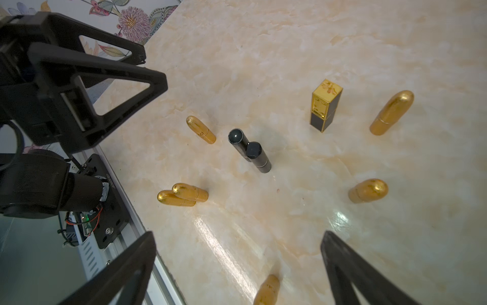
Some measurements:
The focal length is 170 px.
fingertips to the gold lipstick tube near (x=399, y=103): 20cm
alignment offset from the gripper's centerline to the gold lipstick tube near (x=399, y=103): 16cm right, then 5cm up
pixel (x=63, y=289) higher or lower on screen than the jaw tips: lower
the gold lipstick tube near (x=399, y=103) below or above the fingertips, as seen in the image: above
